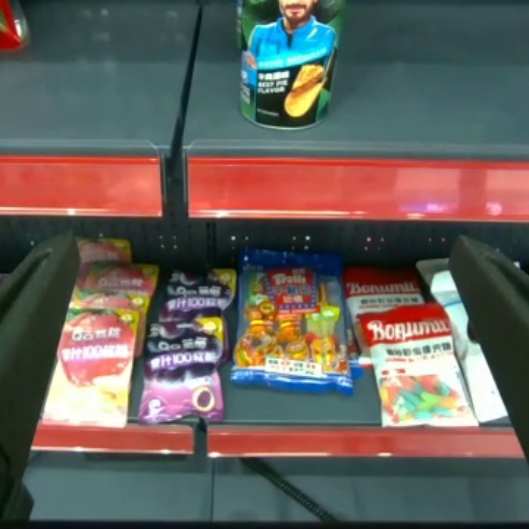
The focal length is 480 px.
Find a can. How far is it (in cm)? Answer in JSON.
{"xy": [285, 28], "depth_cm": 28.7}
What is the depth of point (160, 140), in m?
0.322
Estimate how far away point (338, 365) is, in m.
0.631
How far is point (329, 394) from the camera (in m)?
0.625
